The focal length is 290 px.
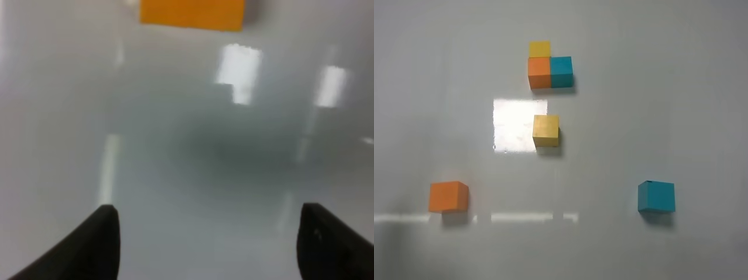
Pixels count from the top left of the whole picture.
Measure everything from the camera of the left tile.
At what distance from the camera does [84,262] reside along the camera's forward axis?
74 millimetres

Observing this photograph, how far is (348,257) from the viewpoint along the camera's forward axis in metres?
0.070

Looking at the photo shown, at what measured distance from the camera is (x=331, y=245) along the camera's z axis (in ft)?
0.255

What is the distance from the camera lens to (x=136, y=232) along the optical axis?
0.176 m

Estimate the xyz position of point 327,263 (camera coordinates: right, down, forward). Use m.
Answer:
(0.039, 0.038, 0.081)

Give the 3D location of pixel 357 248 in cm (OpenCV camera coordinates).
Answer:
(4.1, 2.9, 7.0)

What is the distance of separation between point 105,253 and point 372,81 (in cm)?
13.5

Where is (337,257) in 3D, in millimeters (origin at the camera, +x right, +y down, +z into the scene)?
(40, 34, 76)

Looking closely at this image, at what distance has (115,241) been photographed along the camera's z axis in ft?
0.327

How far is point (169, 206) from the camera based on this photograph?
0.169 meters

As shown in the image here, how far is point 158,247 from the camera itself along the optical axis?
17.9 cm

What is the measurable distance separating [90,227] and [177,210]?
0.299ft

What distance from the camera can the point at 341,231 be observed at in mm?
79

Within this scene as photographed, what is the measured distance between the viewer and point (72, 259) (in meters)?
0.070
